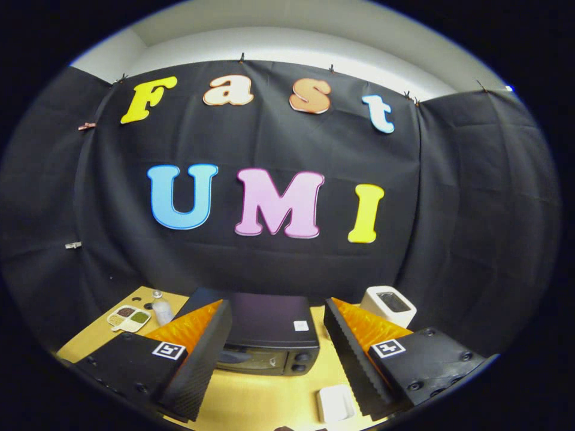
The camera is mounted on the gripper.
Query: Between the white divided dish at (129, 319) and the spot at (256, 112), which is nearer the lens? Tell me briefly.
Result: The white divided dish at (129, 319) is in front.
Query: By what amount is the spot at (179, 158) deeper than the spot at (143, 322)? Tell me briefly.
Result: Close to 341 mm.
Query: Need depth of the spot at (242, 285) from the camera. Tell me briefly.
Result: 851 mm.
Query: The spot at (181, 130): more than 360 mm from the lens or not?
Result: Yes
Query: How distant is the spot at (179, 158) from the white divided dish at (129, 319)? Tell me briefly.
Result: Best guess: 793 mm.
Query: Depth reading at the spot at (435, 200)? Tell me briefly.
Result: Close to 884 mm.
